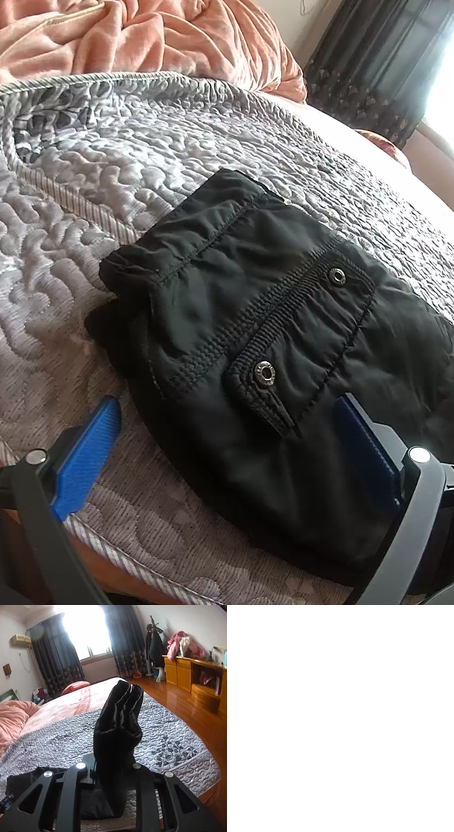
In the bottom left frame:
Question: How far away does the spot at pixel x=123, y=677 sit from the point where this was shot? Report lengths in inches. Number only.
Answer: 126.9

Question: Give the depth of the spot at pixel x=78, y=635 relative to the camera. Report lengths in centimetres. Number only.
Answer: 243.4

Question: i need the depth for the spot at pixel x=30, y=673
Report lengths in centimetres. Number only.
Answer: 215.5

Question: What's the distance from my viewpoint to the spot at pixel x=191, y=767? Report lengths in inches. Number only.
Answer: 11.8

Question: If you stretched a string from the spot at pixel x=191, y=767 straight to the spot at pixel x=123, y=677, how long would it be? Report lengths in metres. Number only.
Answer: 3.283

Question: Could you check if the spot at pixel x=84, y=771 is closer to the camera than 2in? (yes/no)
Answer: no

